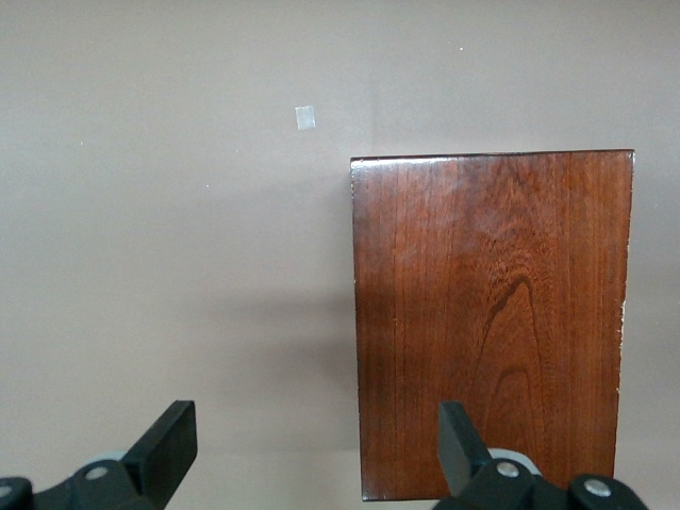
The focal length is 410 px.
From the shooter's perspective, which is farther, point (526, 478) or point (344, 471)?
point (344, 471)

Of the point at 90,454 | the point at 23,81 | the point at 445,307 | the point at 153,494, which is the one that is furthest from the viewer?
the point at 90,454

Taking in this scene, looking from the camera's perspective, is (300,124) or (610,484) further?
(300,124)

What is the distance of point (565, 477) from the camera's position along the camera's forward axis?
406mm

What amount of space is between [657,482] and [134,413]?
0.81 metres

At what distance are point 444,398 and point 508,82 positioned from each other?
427 millimetres

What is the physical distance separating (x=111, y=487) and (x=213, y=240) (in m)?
0.51

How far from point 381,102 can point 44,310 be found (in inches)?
22.53

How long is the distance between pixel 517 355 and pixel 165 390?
50.1 cm

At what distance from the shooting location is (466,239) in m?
0.38

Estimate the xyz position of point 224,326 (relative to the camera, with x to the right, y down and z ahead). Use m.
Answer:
(-0.170, 0.105, 0.605)

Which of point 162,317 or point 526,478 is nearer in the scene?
point 526,478

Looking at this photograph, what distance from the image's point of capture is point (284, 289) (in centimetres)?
59.8

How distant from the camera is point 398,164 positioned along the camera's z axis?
0.37m

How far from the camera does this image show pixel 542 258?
0.38 meters

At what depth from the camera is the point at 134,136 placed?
0.57 m

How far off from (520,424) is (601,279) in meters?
0.16

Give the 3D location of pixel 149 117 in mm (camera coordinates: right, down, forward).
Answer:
(-262, -189, 568)

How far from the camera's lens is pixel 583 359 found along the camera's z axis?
0.39 metres

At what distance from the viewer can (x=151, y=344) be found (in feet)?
2.00

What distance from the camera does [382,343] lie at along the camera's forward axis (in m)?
0.39

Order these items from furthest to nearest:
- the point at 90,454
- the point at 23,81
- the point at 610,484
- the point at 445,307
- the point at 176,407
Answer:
the point at 90,454 → the point at 23,81 → the point at 445,307 → the point at 176,407 → the point at 610,484

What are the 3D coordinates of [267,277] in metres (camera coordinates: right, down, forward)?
(-0.104, 0.032, 0.596)
